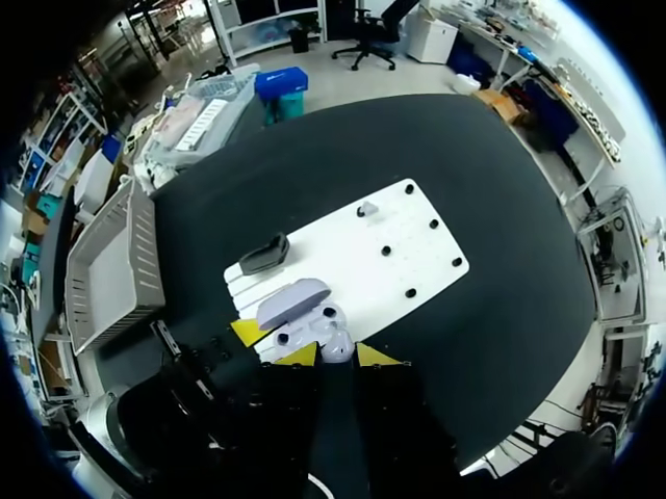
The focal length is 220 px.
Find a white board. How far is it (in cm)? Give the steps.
Location: (336, 250)
Edges: (316, 221), (377, 332)
Span in the image = sqrt((377 - 316)^2 + (332 - 221)^2) = 127 px
True span: about 15.9 cm
Depth = focal length * true span / span in the image = 220 * 15.9 / 127 = 27.5 cm
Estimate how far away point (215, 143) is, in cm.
45.3
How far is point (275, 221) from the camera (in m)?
0.292
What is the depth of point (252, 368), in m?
0.244
